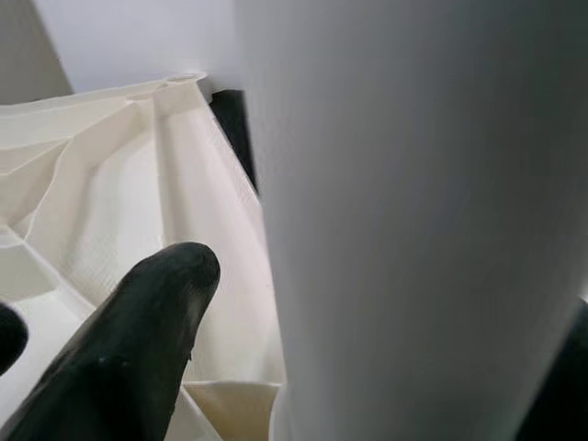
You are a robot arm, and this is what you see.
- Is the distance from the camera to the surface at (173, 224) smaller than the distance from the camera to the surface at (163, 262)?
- No
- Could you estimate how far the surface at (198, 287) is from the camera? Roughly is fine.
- Approx. 8 centimeters
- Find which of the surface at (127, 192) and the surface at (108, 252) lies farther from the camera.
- The surface at (127, 192)
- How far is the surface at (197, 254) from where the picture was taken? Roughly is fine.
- Approx. 10 centimeters
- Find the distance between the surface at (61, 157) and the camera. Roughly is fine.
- Approx. 31 centimeters
